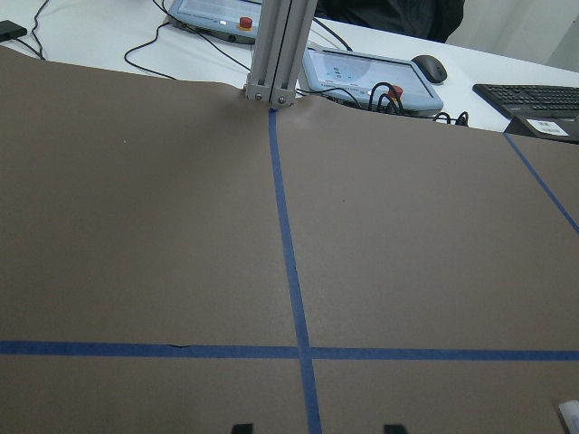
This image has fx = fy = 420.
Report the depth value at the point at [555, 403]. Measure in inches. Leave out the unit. 13.8
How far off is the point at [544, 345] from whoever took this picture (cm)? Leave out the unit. 39.3
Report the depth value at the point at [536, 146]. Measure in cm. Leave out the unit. 68.7
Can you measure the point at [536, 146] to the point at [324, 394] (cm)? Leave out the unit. 58.8
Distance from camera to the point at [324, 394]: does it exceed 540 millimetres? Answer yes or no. No
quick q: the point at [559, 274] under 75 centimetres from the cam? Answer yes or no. Yes
